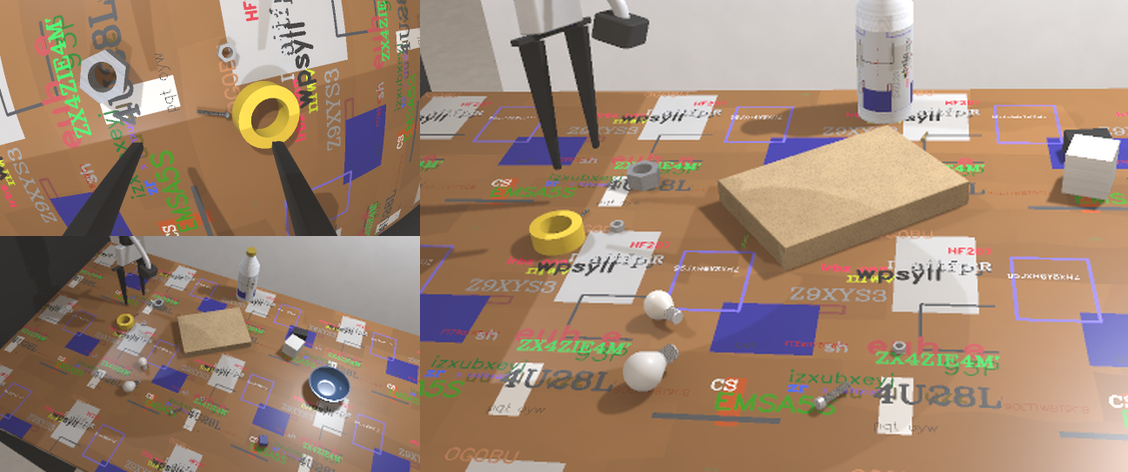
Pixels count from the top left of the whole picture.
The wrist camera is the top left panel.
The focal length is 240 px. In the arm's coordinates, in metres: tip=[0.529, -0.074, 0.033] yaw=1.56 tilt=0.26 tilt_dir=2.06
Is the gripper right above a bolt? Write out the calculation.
Bolt: at (224, 114)
Where the gripper would land: (193, 112)
Offset right in the picture ≈ 0.023 m
Offset up in the picture ≈ -0.003 m
Picture right, in the arm's axes = (cos(yaw), sin(yaw)) = (cos(1.56), sin(1.56)) = (0.011, 1.000)
Picture up, in the arm's axes = (-sin(yaw), cos(yaw)) = (-1.000, 0.011)
Move = offset right × picture right + offset up × picture up = 0.023 × (0.011, 1.000) + (-0.003) × (-1.000, 0.011) = (0.003, 0.023) m
Target = tip + move = (0.529, -0.074) + (0.003, 0.023) = (0.532, -0.051) m
Distance to move = √(0.003² + 0.023²) = 0.023 m
Lined up (within 0.02 m)? 0.023 ≥ 0.02, so no
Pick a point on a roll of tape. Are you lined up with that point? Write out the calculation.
Roll of tape: at (277, 126)
Where the gripper would land: (193, 112)
Offset right in the picture ≈ 0.067 m
Offset up in the picture ≈ -0.015 m
Picture right, in the arm's axes = (cos(yaw), sin(yaw)) = (cos(1.56), sin(1.56)) = (0.011, 1.000)
Picture up, in the arm's axes = (-sin(yaw), cos(yaw)) = (-1.000, 0.011)
Move = offset right × picture right + offset up × picture up = 0.067 × (0.011, 1.000) + (-0.015) × (-1.000, 0.011) = (0.016, 0.067) m
Target = tip + move = (0.529, -0.074) + (0.016, 0.067) = (0.545, -0.007) m
Distance to move = √(0.016² + 0.067²) = 0.069 m
Lined up (within 0.02 m)? 0.069 ≥ 0.02, so no
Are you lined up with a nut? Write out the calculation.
Nut: at (230, 56)
Where the gripper would land: (193, 112)
Offset right in the picture ≈ 0.029 m
Offset up in the picture ≈ 0.042 m
Picture right, in the arm's axes = (cos(yaw), sin(yaw)) = (cos(1.56), sin(1.56)) = (0.011, 1.000)
Picture up, in the arm's axes = (-sin(yaw), cos(yaw)) = (-1.000, 0.011)
Move = offset right × picture right + offset up × picture up = 0.029 × (0.011, 1.000) + 0.042 × (-1.000, 0.011) = (-0.042, 0.029) m
Target = tip + move = (0.529, -0.074) + (-0.042, 0.029) = (0.487, -0.045) m
Distance to move = √((-0.042)² + 0.029²) = 0.051 m
Lined up (within 0.02 m)? 0.051 ≥ 0.02, so no
